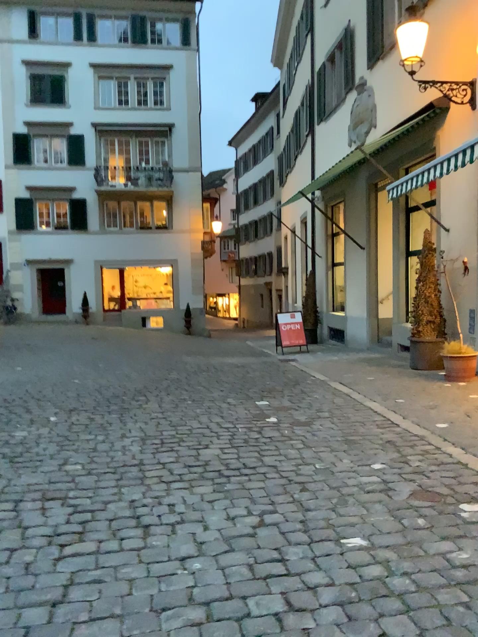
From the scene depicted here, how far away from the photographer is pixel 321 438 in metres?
4.53

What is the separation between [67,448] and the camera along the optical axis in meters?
4.21

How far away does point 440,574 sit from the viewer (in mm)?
2355

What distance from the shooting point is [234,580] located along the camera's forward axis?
7.67ft

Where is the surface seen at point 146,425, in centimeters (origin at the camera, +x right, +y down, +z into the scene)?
(-84, 106, 489)

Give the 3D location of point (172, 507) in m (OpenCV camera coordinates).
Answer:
(-0.39, 1.16, 3.12)

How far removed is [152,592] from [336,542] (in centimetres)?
96

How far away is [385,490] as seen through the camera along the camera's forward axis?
3352 millimetres

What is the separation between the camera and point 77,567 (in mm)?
2443

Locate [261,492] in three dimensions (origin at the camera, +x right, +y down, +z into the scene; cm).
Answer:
(15, 115, 334)

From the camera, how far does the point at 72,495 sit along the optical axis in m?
3.30

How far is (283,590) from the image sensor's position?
7.43ft

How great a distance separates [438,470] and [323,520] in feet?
3.94

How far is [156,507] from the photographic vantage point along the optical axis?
311 centimetres
